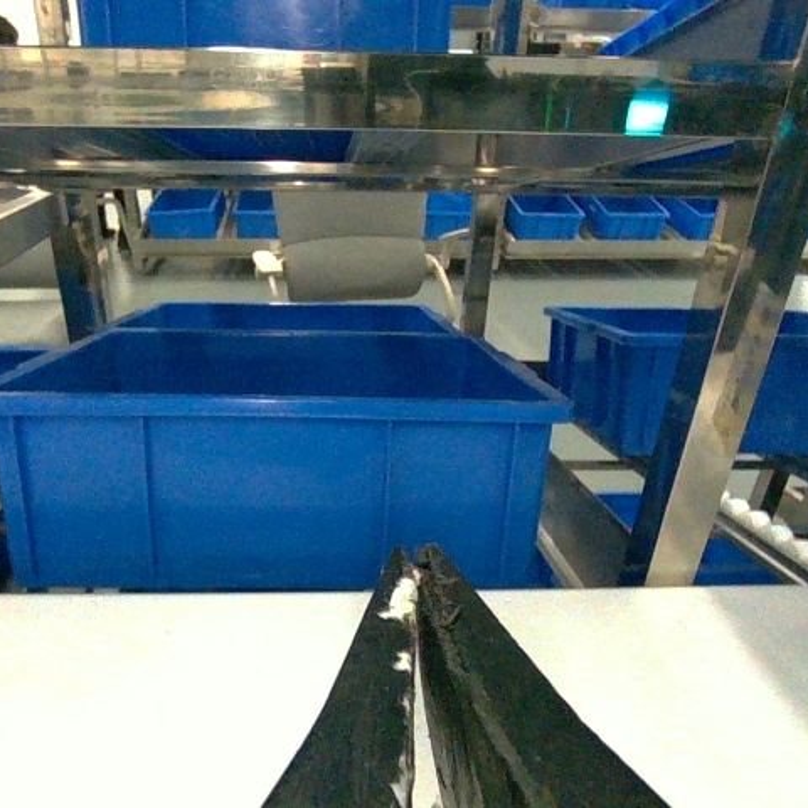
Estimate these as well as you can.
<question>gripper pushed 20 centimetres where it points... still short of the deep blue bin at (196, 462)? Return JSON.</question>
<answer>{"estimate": true}</answer>
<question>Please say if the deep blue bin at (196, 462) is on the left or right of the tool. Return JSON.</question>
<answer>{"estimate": "left"}</answer>
